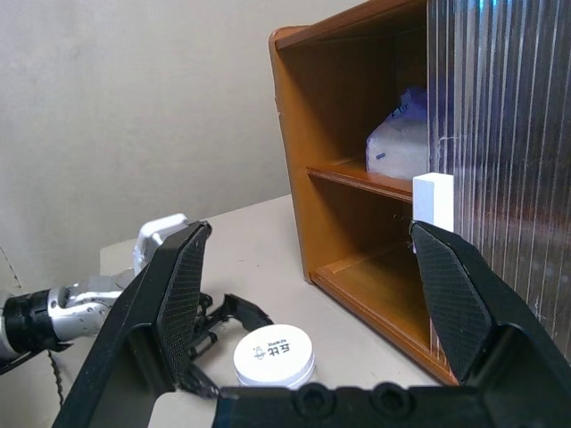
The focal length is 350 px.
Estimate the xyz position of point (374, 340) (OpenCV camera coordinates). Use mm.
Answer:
(94, 128, 352)

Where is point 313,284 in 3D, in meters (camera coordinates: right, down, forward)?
(0.043, 0.094, 0.460)

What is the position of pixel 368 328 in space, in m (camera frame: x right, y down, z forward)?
(0.093, 0.122, 0.368)

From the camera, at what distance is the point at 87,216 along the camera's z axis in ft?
2.802

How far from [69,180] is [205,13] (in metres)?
0.516

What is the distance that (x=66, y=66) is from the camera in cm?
77.0

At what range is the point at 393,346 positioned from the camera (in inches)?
13.37

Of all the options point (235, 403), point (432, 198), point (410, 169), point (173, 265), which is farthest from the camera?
point (410, 169)

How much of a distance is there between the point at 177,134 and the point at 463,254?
880 millimetres

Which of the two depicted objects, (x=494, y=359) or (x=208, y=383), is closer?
(x=494, y=359)

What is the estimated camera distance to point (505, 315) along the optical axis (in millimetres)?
68

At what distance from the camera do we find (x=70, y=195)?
0.830 m

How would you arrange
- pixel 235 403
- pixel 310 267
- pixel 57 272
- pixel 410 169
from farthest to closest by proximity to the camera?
pixel 57 272
pixel 310 267
pixel 410 169
pixel 235 403

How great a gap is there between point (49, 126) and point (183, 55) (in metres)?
0.346

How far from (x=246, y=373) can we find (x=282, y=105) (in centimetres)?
26.8

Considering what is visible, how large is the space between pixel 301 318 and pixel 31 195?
28.92 inches

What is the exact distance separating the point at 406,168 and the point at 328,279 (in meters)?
0.176

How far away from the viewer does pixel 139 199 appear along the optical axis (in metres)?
0.888

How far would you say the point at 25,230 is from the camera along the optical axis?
2.653 feet

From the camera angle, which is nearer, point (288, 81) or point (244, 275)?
point (288, 81)

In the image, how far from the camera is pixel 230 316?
356 millimetres

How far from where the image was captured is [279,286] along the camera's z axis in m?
0.470

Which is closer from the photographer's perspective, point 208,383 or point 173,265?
point 173,265
